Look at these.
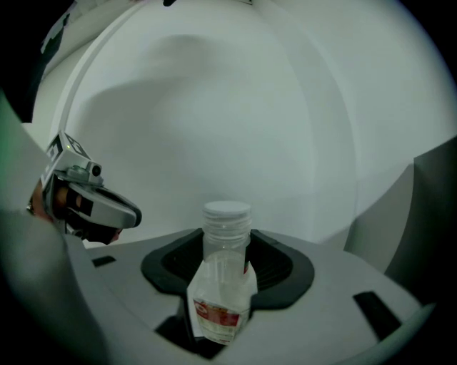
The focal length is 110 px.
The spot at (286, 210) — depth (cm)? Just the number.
31.4
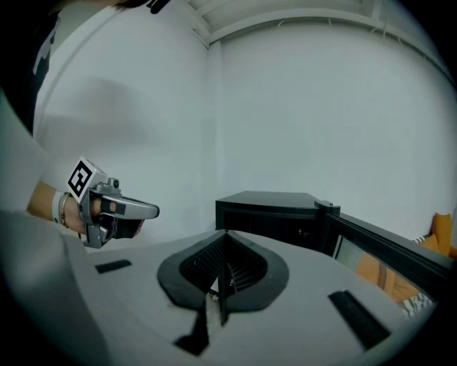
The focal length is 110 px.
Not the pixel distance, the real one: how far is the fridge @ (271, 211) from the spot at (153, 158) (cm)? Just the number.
58.9
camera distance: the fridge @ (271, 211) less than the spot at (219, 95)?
yep
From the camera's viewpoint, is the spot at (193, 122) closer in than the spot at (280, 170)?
nope
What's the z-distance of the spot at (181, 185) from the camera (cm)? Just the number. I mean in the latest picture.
65.6
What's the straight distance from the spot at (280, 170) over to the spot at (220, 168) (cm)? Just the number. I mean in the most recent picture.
39.5
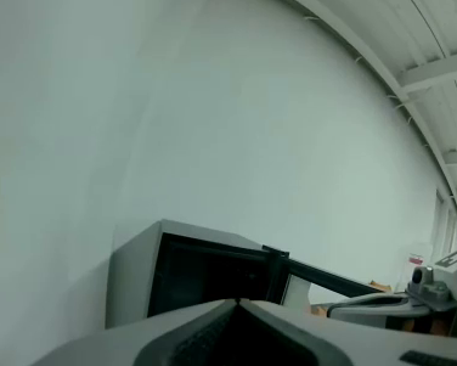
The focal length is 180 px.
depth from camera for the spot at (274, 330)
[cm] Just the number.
6.2
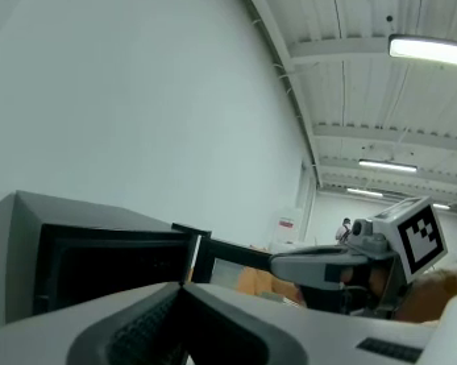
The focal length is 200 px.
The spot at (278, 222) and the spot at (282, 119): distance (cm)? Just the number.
127.4
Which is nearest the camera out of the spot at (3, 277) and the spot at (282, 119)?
spot at (3, 277)
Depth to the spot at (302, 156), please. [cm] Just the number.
371.2
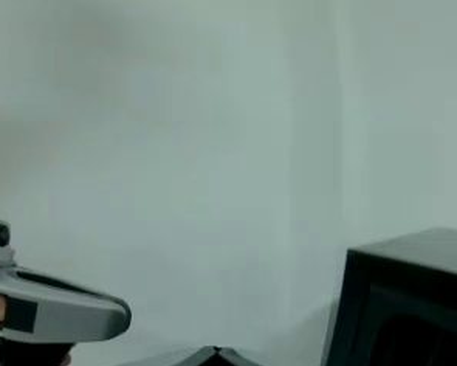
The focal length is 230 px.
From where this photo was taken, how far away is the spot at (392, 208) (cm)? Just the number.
42.7
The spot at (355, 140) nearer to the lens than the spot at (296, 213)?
yep
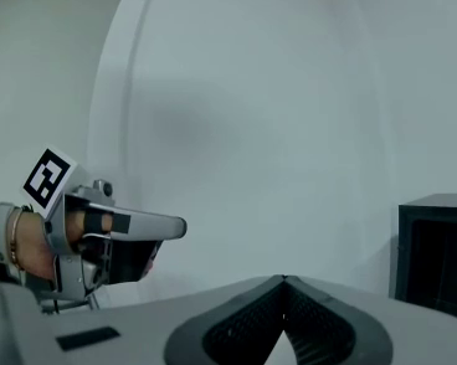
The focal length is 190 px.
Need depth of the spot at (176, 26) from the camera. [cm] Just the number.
57.0
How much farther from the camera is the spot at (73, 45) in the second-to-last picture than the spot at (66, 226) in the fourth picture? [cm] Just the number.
14.6
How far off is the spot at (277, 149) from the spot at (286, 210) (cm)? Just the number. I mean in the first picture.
19.6
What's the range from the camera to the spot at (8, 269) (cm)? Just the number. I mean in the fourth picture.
28.7
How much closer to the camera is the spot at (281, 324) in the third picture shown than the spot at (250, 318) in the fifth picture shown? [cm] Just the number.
45.7
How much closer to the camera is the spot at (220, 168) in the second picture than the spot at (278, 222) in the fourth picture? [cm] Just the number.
185.0
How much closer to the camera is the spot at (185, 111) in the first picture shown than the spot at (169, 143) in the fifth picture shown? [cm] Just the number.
21.8
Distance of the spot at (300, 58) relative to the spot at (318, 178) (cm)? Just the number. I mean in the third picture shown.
84.0
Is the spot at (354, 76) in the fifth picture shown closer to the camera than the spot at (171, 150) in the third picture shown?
yep
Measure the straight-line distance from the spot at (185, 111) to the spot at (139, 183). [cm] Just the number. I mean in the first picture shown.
20.6
